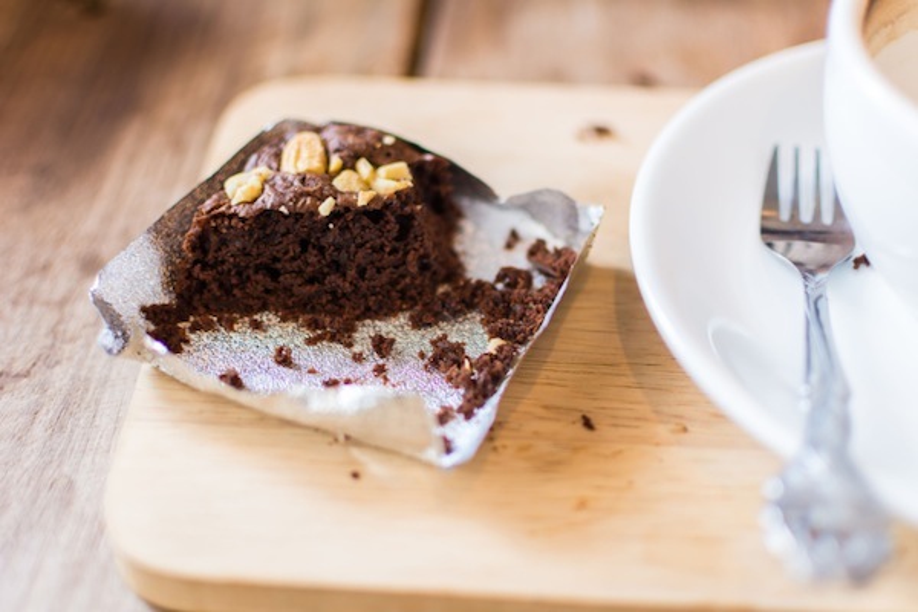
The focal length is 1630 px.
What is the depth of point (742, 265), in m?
0.376
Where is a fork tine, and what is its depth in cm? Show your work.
Location: (793, 185)
Opposite edges: (793, 221), (794, 147)
Apparent span = sqrt((794 - 793)**2 + (221 - 147)**2) = 74 px
Real span ~ 1.8 cm
Distance from the camera = focal length * real span / apparent span = 1630 * 1.8 / 74 = 39.6 cm
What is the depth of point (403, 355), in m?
0.370
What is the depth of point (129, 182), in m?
0.451
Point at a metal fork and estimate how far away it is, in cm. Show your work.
Location: (822, 465)
Opposite edges: (797, 150), (831, 576)
Apparent span = sqrt((831 - 797)**2 + (576 - 150)**2) = 427 px
Real span ~ 8.1 cm
Distance from the camera = focal length * real span / apparent span = 1630 * 8.1 / 427 = 30.9 cm
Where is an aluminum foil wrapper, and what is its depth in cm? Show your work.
Location: (306, 390)
Opposite edges: (100, 340), (554, 308)
Apparent span = sqrt((554 - 100)**2 + (340 - 308)**2) = 455 px
Real span ~ 10.3 cm
Distance from the camera = focal length * real span / apparent span = 1630 * 10.3 / 455 = 36.9 cm
